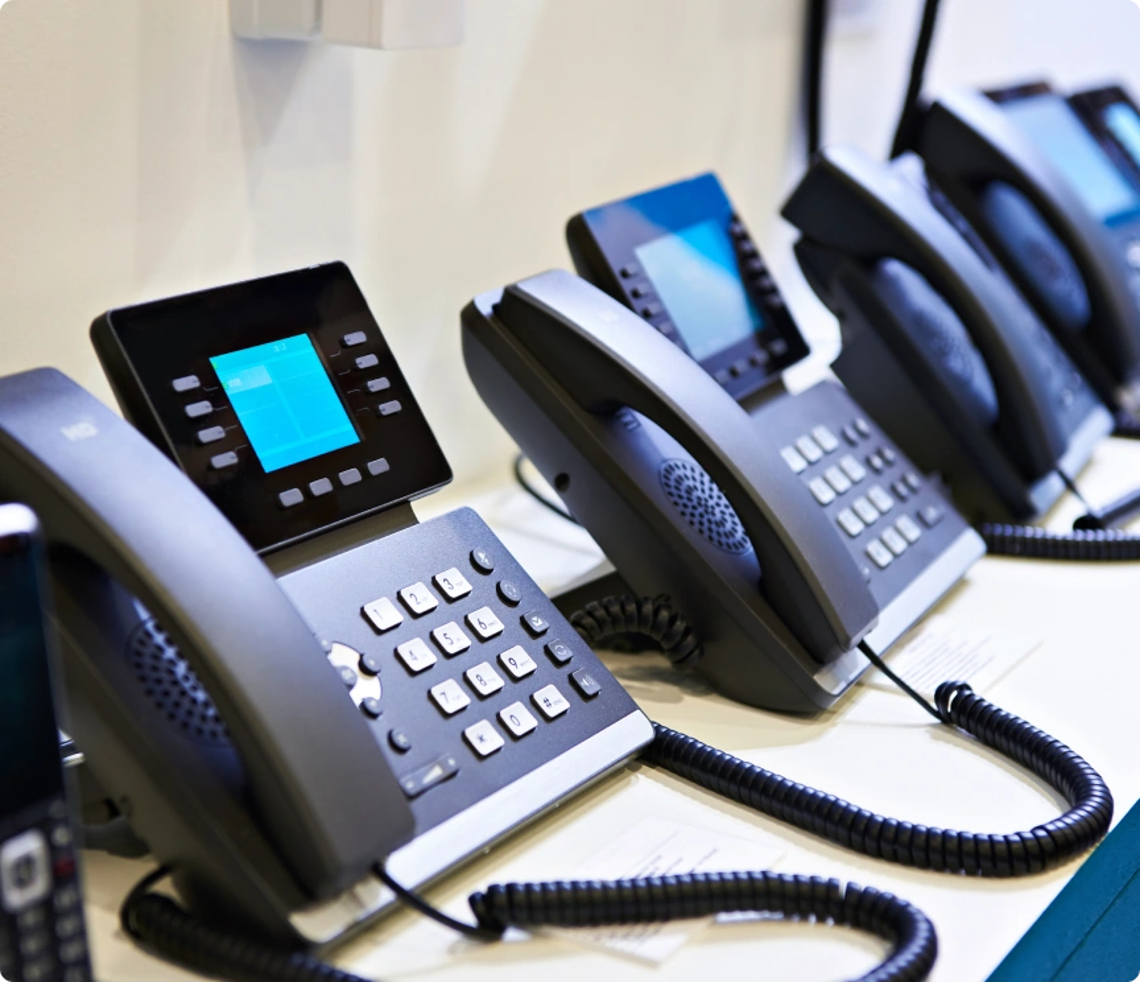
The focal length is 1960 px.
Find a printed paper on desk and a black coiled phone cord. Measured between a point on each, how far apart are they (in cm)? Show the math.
Printed paper on desk: pixel (665, 861), depth ~ 63.8 cm
Black coiled phone cord: pixel (859, 818), depth ~ 65.6 cm
Gap across the image ~ 6.7 cm
Depth gap = 65.6 - 63.8 = 1.8 cm
Straight-line distance = sqrt(gap across the image**2 + depth gap**2) = sqrt(6.7**2 + 1.8**2) = 6.9 cm
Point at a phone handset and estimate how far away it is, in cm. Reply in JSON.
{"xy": [710, 436], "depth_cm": 72.7}
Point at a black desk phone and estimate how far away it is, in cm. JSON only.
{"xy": [713, 459], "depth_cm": 72.6}
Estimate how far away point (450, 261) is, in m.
0.905
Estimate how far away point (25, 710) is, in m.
0.522
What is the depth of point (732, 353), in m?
0.877
